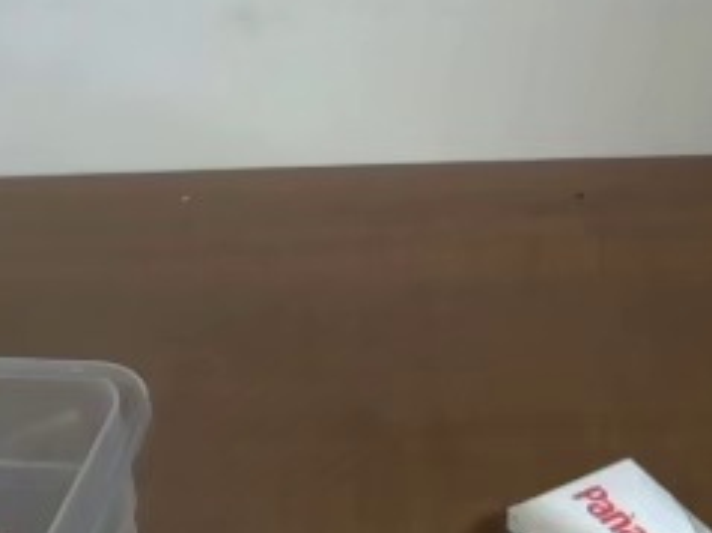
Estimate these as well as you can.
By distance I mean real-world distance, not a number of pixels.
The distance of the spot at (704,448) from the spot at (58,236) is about 14.6 in.
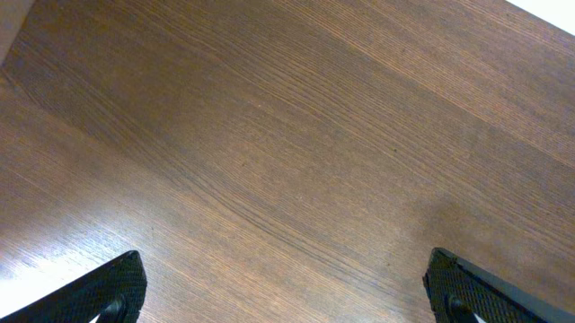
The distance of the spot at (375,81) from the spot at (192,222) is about 12.1 in.
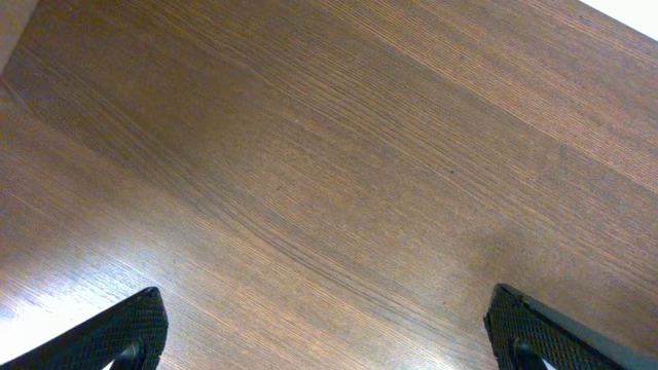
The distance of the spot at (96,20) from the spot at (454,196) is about 18.8 in.
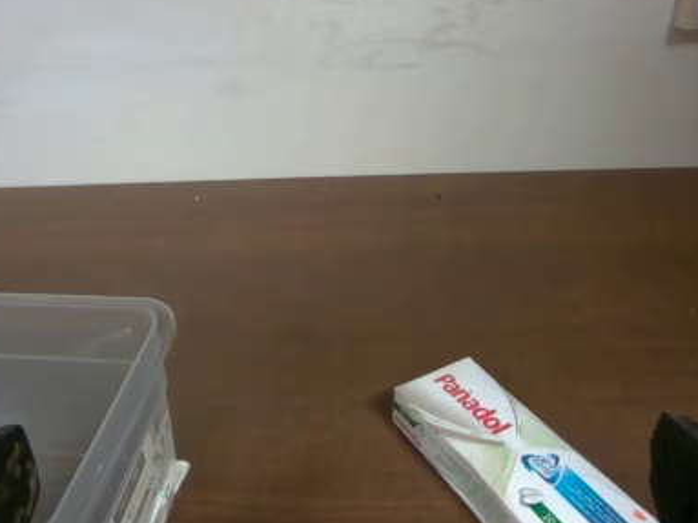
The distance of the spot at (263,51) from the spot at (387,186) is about 7.1 in.
